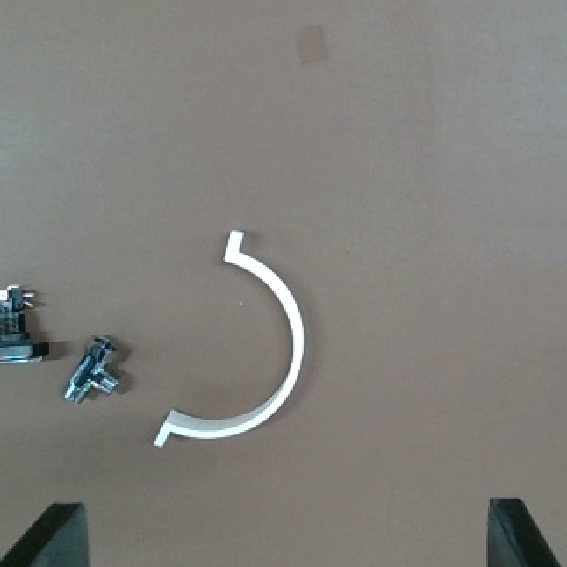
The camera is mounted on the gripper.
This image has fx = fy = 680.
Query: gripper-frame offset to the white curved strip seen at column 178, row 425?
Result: Left by 0.123 m / down by 0.116 m / forward by 0.406 m.
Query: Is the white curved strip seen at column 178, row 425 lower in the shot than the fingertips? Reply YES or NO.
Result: NO.
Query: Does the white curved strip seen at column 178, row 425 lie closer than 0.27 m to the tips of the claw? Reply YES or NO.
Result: NO.
